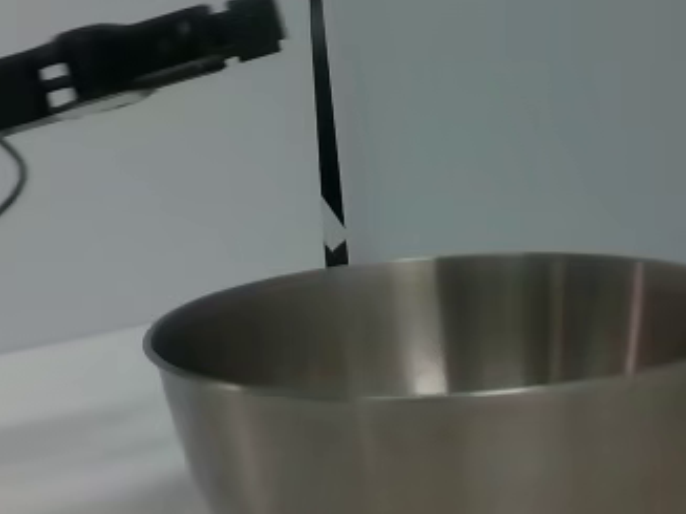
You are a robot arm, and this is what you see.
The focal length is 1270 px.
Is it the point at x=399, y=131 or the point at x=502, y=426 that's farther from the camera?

the point at x=399, y=131

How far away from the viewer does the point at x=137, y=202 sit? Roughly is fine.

roughly 95 cm

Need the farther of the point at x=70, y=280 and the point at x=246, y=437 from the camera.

the point at x=70, y=280

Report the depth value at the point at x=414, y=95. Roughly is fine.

roughly 90 cm

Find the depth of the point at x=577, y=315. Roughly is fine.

roughly 55 cm

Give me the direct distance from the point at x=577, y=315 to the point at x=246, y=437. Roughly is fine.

roughly 20 cm

